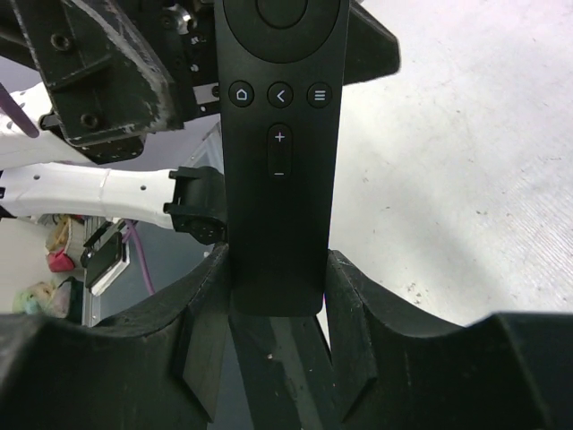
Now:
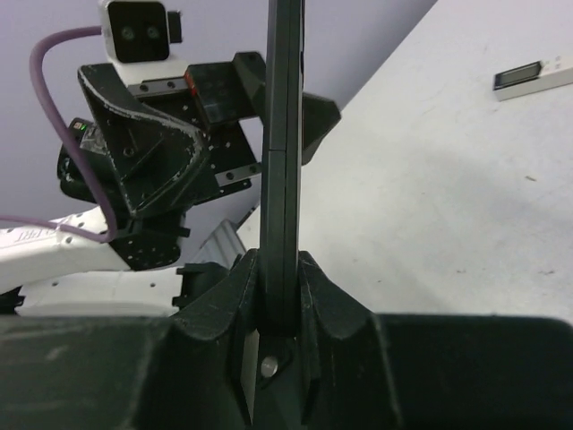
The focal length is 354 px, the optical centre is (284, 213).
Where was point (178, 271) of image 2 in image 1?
[171, 175]
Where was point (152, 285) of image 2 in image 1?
[143, 188]
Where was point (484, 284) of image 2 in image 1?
[506, 230]
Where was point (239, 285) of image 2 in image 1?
on the gripper
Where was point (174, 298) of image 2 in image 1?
[165, 204]
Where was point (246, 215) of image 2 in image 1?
hidden
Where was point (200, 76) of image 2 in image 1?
moved
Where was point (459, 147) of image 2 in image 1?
[518, 54]
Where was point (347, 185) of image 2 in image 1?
[370, 88]
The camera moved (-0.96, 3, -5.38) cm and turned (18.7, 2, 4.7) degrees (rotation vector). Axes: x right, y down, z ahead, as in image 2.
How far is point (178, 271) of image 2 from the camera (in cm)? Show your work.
Match in image 1: (171, 175)
Lens distortion: small
With the camera's turn undone = (171, 175) rotated by (-18.7, -2, -4.7) degrees = (156, 303)
Disparity in y = 303 − 271 = 32 px
Pixels from centre = 303 − 213 = 90 px
Depth = (focal length × move down − pixels from centre × move ahead) ÷ disparity = (354 × 3 − 90 × (-5.38)) ÷ 32 = (1062 − (-484.2)) ÷ 32 = 1546.2 ÷ 32 = 48.3 cm
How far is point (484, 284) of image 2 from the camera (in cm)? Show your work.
Match in image 1: (506, 230)
Lens distortion: small
With the camera's turn undone = (506, 230) rotated by (-18.7, -2, -4.7) degrees = (508, 331)
Disparity in y = 331 − 284 = 47 px
Pixels from centre = 331 − 213 = 118 px
Depth = (focal length × move down − pixels from centre × move ahead) ÷ disparity = (354 × 3 − 118 × (-5.38)) ÷ 47 = (1062 − (-634.84)) ÷ 47 = 1696.84 ÷ 47 = 36.1 cm
